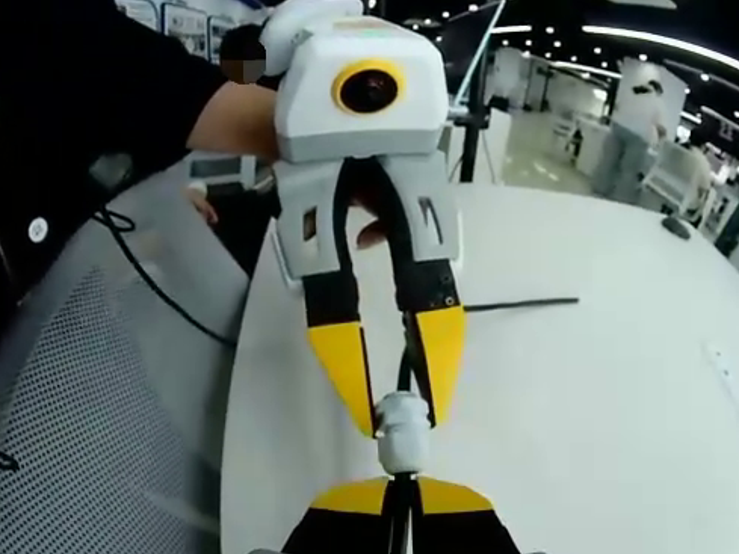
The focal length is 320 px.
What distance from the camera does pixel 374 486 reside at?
8.6 cm

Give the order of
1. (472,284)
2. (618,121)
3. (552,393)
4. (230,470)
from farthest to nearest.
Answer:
(618,121), (472,284), (552,393), (230,470)

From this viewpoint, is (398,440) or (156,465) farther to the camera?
(156,465)

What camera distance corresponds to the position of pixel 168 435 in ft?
0.588

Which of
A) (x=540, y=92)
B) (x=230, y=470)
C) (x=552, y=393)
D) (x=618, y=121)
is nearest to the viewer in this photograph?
(x=230, y=470)

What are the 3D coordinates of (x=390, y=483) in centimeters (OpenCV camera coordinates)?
(0.7, 7.2, 9.5)

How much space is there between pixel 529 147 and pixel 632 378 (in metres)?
4.466

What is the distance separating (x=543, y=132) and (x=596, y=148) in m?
1.556

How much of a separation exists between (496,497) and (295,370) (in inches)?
7.32

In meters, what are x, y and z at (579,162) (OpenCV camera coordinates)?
(2.587, -1.563, 3.236)

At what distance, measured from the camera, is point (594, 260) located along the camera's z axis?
40.0 cm

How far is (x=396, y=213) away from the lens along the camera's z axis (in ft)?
0.497

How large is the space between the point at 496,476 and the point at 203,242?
0.344 m

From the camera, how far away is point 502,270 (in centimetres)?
36.6

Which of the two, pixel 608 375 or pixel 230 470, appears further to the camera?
pixel 608 375

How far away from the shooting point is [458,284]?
344 mm

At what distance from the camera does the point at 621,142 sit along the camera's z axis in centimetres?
229.7

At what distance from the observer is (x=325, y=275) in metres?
0.141

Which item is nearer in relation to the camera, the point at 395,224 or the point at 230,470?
the point at 395,224

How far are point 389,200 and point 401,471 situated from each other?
124mm

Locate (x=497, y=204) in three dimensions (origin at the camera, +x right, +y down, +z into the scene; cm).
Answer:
(22.4, -13.4, 52.8)

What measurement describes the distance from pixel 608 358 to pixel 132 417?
422 mm

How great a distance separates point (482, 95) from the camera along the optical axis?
59.3 centimetres
